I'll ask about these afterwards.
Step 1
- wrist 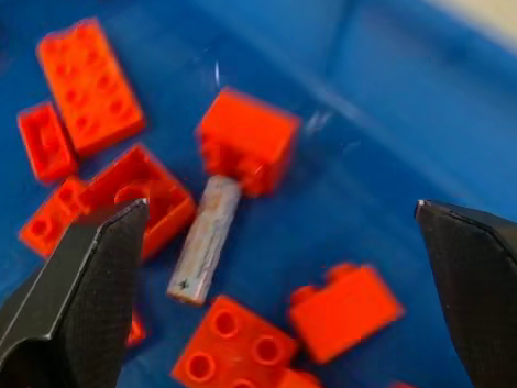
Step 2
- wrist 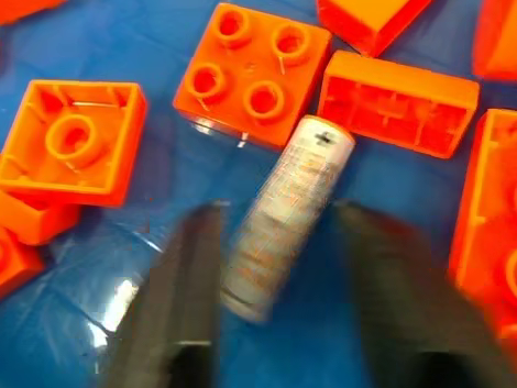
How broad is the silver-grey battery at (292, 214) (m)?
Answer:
0.015 m.
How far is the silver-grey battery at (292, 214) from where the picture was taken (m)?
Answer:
0.099 m.
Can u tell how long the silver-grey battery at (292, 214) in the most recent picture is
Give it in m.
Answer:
0.049 m.
